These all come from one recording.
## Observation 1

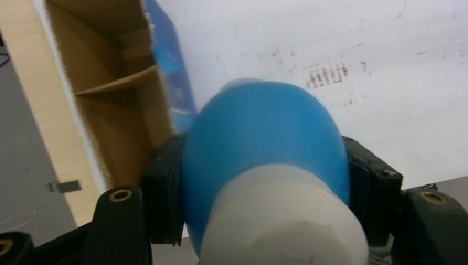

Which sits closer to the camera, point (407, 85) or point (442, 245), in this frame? Should be point (442, 245).
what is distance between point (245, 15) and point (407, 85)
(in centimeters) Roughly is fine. Approximately 30 cm.
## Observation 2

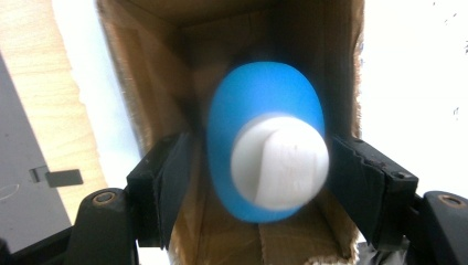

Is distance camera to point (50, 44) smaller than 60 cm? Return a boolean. true
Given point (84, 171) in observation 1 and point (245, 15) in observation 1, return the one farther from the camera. Point (84, 171) in observation 1 is deeper.
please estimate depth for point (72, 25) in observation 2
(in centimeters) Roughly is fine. 25 cm, roughly.
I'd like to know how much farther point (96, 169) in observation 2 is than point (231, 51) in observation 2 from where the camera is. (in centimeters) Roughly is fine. Point (96, 169) in observation 2 is 5 cm farther back.
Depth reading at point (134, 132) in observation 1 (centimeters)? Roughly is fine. 37 cm, roughly.
